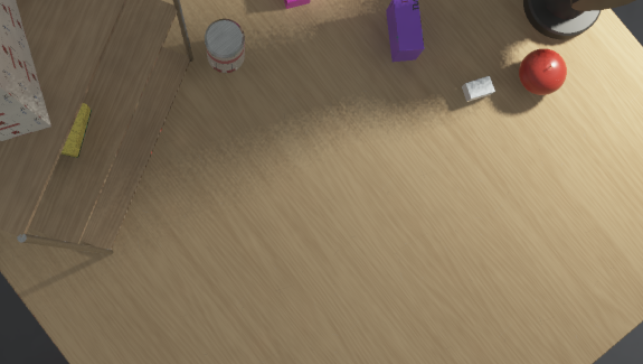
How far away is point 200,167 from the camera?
5.188 ft

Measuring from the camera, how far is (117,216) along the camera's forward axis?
155.1 cm

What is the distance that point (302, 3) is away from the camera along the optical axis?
1.616 meters

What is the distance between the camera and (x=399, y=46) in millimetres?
1549

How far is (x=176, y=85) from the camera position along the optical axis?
5.187ft

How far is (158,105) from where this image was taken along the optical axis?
5.167 ft

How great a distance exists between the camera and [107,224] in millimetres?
1548

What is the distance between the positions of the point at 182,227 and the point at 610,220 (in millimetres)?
746

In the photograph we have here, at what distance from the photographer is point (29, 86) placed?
0.883 m

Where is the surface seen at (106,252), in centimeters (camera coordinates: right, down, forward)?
(-35.0, 11.5, 148.4)

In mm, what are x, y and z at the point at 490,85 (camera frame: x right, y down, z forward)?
(294, -168, 1606)
